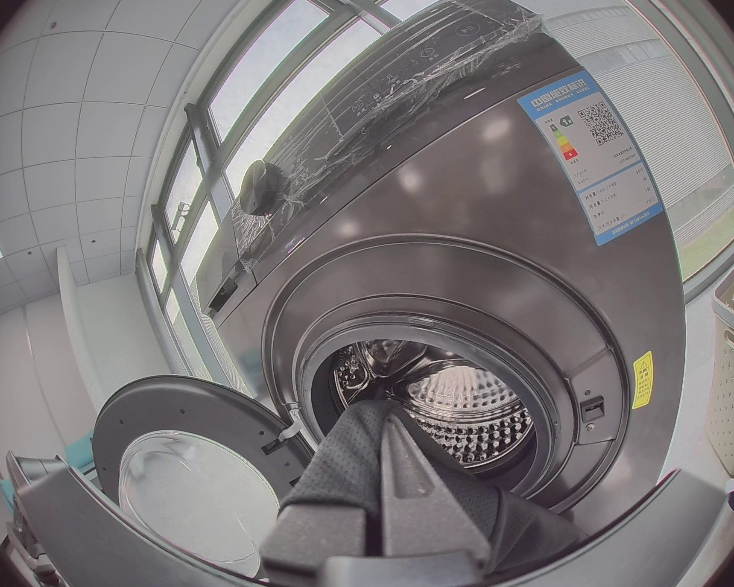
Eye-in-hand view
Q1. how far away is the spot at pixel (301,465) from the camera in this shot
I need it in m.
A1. 0.289

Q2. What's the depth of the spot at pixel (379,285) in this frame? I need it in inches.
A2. 7.7

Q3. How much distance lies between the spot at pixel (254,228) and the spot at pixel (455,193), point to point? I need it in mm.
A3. 208

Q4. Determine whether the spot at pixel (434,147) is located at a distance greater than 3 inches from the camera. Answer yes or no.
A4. Yes

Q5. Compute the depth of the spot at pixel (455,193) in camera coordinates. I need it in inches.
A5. 5.4

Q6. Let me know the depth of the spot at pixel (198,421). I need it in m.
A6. 0.254

